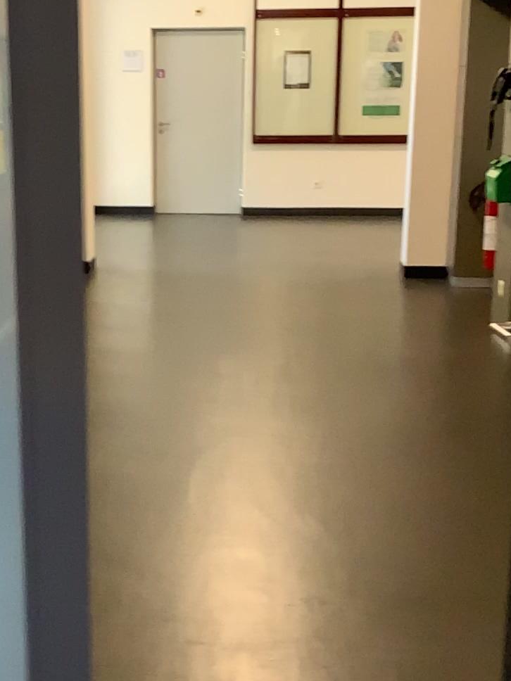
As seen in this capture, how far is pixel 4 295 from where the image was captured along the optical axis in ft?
4.63

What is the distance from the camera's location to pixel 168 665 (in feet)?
9.97

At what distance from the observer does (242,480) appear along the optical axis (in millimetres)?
4362

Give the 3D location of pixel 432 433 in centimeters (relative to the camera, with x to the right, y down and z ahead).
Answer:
(77, 40, 499)

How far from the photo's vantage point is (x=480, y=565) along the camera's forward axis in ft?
12.2

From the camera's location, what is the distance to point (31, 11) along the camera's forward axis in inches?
52.1

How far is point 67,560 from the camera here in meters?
1.48

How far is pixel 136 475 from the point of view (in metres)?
4.36

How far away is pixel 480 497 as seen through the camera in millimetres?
4324

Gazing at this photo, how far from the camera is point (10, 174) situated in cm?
135

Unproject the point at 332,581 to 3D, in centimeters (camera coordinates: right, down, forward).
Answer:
(24, 75, 356)
